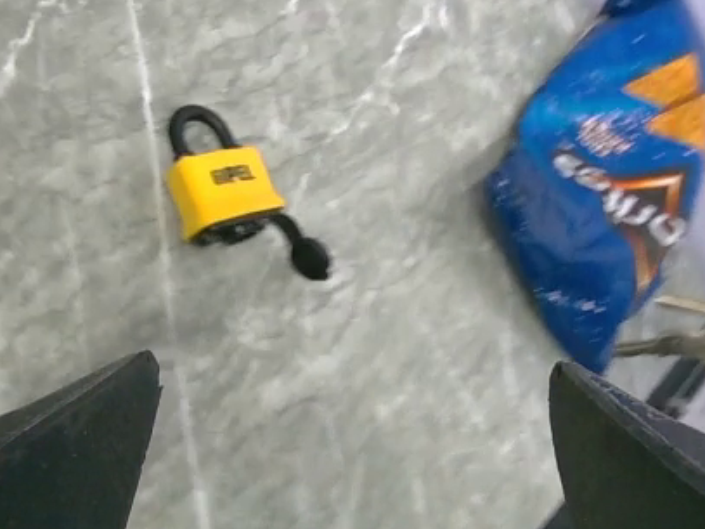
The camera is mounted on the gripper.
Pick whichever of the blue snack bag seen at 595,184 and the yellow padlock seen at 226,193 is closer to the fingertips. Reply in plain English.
Relative to the fingertips, the closer of the blue snack bag seen at 595,184 and the yellow padlock seen at 226,193 is the yellow padlock.
